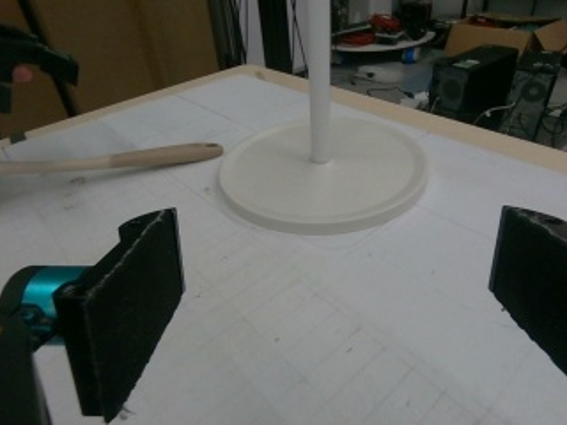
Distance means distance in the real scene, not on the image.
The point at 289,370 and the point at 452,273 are 5.2 inches apart.
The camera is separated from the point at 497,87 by 63.4 inches.
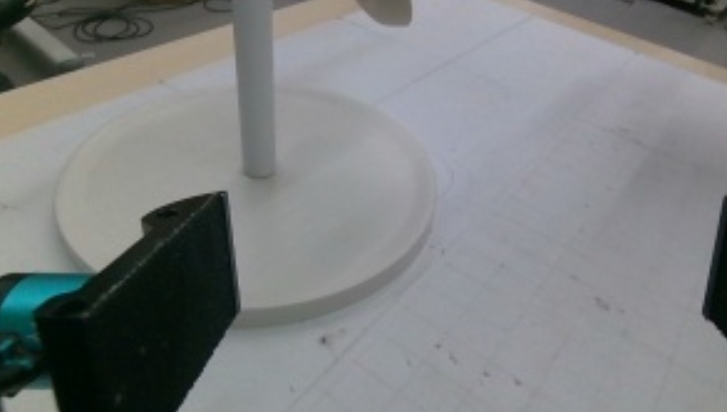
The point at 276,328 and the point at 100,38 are 74.2 inches apart.
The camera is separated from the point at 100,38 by 72.4 inches.
